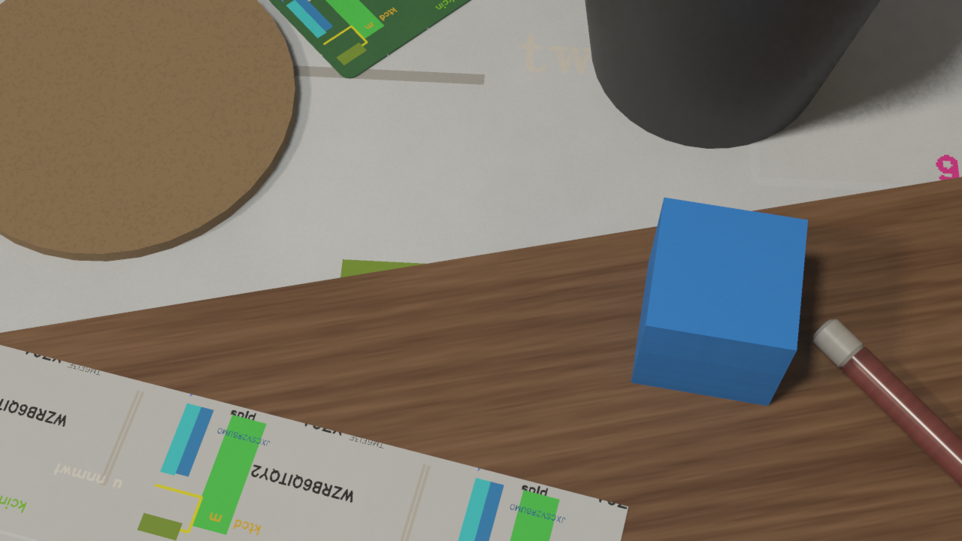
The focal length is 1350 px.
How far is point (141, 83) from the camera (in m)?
0.358
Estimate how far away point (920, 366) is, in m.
0.324
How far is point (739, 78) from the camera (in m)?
0.315
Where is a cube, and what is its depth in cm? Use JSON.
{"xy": [721, 301], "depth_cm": 29.5}
